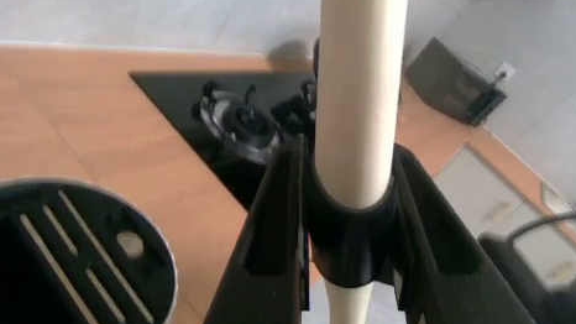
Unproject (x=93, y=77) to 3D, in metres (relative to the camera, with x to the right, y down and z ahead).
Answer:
(-0.334, -0.146, 0.712)

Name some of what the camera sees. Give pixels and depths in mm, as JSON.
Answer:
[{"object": "holder", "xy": [43, 273], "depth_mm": 238}, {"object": "black gas hob", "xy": [235, 119], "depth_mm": 784}]

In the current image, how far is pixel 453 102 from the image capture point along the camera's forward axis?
5.838ft

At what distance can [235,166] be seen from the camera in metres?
0.763

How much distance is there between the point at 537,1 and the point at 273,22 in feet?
4.561

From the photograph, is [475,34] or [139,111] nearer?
[139,111]

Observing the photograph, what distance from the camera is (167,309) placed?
26.0 centimetres

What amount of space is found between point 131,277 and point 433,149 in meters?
1.297

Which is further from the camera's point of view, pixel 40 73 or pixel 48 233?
pixel 40 73

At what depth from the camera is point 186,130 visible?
0.754 m

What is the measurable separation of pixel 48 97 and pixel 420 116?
1334 mm

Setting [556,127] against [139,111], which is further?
[556,127]

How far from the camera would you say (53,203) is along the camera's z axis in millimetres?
267

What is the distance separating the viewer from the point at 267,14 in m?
1.022

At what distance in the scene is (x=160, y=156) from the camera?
66.8 cm

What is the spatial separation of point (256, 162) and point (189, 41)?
34.8 centimetres

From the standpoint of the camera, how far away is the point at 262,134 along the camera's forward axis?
0.809 m

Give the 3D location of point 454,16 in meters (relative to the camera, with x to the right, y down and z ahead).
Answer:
(0.818, -0.715, 1.927)
